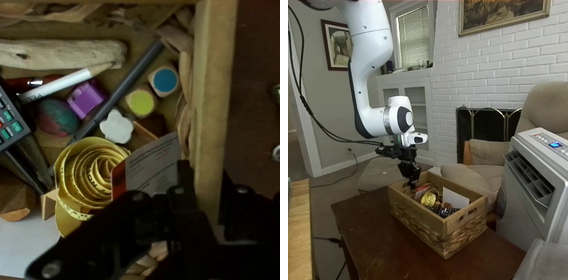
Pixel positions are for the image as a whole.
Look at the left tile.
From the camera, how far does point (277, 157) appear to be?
0.740 ft

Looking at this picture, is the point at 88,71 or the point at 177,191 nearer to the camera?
the point at 177,191

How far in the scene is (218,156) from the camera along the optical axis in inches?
4.88

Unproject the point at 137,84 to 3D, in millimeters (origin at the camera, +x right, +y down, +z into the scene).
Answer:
(-1, -41, 210)

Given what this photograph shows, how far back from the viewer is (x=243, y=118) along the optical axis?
0.219 metres

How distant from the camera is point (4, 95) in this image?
0.660 ft

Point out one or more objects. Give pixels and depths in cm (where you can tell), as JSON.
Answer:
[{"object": "purple sharpener", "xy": [87, 97], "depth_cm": 21.2}, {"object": "white pencil", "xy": [63, 83], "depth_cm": 20.8}, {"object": "rolled yellow tape measure", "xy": [90, 175], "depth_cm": 21.2}, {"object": "printed card", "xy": [155, 161]}]

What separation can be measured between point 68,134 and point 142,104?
0.066 m

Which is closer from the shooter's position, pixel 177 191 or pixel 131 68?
pixel 177 191

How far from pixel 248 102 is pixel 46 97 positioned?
0.155 meters

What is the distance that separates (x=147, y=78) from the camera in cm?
20.6

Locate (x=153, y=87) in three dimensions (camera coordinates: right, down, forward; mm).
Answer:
(10, -38, 205)

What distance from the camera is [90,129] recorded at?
8.61 inches

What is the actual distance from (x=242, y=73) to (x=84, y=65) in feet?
0.375

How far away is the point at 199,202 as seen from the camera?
0.128 metres

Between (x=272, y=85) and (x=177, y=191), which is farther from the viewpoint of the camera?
(x=272, y=85)

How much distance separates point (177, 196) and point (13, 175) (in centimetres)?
17.9

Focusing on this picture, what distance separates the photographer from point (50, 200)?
23.4 centimetres
